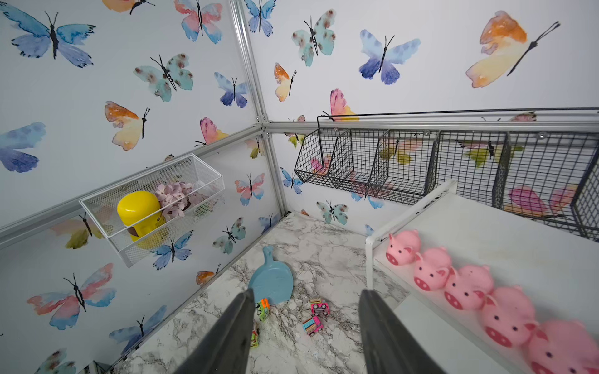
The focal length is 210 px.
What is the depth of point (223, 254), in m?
0.823
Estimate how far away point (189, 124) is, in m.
0.661
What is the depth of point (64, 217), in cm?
44.4
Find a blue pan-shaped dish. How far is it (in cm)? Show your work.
Pixel: (271, 282)
Edge pixels: (254, 271), (292, 281)
Span in pixels = √((292 - 254)² + (281 - 271)²) = 39 px
Real span ≈ 13.4 cm
Depth = focal length × real span / span in pixels = 210 × 13.4 / 39 = 72.2 cm
